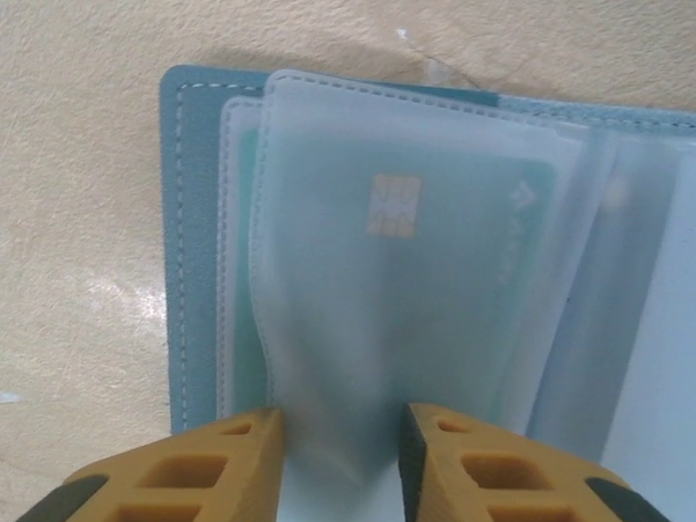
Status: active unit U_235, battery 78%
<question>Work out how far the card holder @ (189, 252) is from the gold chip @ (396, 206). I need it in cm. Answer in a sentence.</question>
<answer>Measured in 3D, the distance from the card holder @ (189, 252) to the gold chip @ (396, 206) is 4.1 centimetres.</answer>
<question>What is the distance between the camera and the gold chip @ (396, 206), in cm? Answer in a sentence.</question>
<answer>The z-distance from the camera to the gold chip @ (396, 206) is 7.9 centimetres.</answer>
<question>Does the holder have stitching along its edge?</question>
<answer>Yes, a line of stitching runs along its edge.</answer>
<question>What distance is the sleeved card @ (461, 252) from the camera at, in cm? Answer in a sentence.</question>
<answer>The distance between the lens and the sleeved card @ (461, 252) is 8.1 centimetres.</answer>
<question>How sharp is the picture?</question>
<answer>Somewhat soft and hazy.</answer>
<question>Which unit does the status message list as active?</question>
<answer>The active unit is U_235.</answer>
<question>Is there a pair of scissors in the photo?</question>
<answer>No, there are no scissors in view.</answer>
